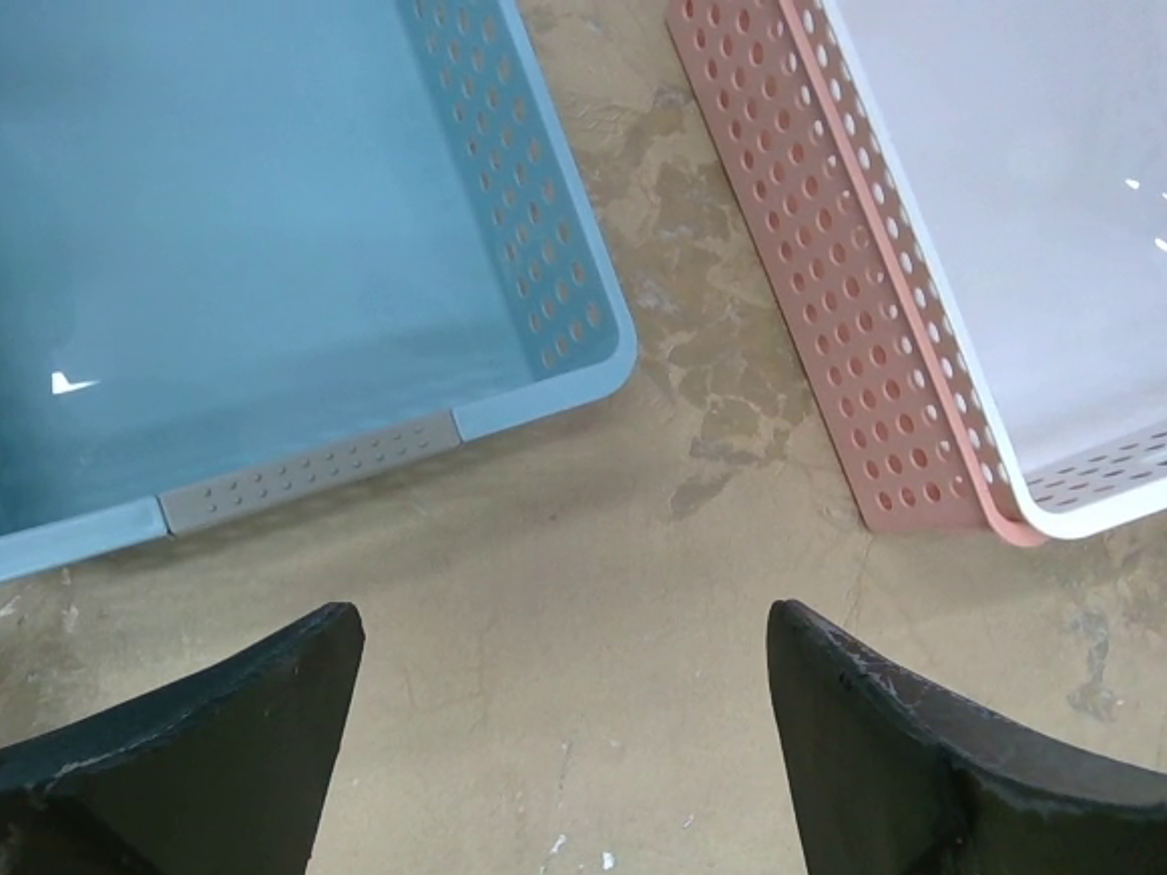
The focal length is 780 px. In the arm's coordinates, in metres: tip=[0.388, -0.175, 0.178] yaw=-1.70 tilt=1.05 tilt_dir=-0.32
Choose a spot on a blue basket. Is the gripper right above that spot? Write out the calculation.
Blue basket: pixel (280, 255)
Where the gripper would land: (444, 630)
Offset right in the image ≈ -0.069 m
Offset up in the image ≈ 0.139 m
Image right, in the arm's axes = (cos(yaw), sin(yaw)) = (cos(-1.70), sin(-1.70)) = (-0.129, -0.992)
Image up, in the arm's axes = (-sin(yaw), cos(yaw)) = (0.992, -0.129)
Move = offset right × image right + offset up × image up = -0.069 × (-0.129, -0.992) + 0.139 × (0.992, -0.129) = (0.147, 0.051) m
Target = tip + move = (0.388, -0.175) + (0.147, 0.051) = (0.535, -0.124) m
Length of the move = √(0.147² + 0.051²) = 0.156 m
Lined up (within 0.02 m)? 0.156 ≥ 0.02, so no
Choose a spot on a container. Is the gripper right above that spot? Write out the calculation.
Container: pixel (989, 191)
Where the gripper would land: (444, 630)
Offset right in the image ≈ 0.243 m
Offset up in the image ≈ 0.205 m
Image right, in the arm's axes = (cos(yaw), sin(yaw)) = (cos(-1.70), sin(-1.70)) = (-0.129, -0.992)
Image up, in the arm's axes = (-sin(yaw), cos(yaw)) = (0.992, -0.129)
Move = offset right × image right + offset up × image up = 0.243 × (-0.129, -0.992) + 0.205 × (0.992, -0.129) = (0.172, -0.268) m
Target = tip + move = (0.388, -0.175) + (0.172, -0.268) = (0.560, -0.443) m
Length of the move = √(0.172² + (-0.268)²) = 0.318 m
Lined up (within 0.02 m)? 0.318 ≥ 0.02, so no
